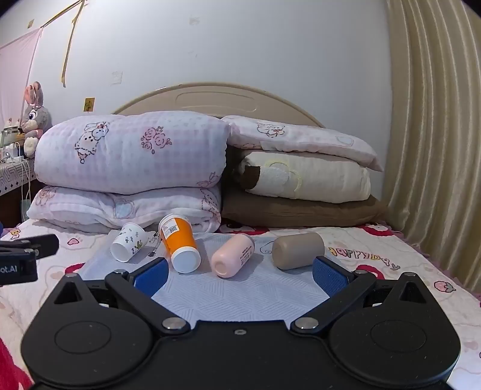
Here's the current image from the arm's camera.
Hey, how wide's the orange cup at (174, 226)? Answer in a sentence.
Side to side, the width of the orange cup at (174, 226) is about 6.1 cm.

distance camera the small white printed paper cup at (131, 238)
Answer in a sentence.
Relative to the camera, the small white printed paper cup at (131, 238) sits at a depth of 45.8 cm.

How far is the orange cup at (174, 226) away from the small white printed paper cup at (131, 238)? Answer in a sentence.
The orange cup at (174, 226) and the small white printed paper cup at (131, 238) are 10.5 cm apart.

Tell me how far into the scene the orange cup at (174, 226) sits, measured from the camera. Answer in a sentence.
The z-distance from the camera to the orange cup at (174, 226) is 48.2 cm.

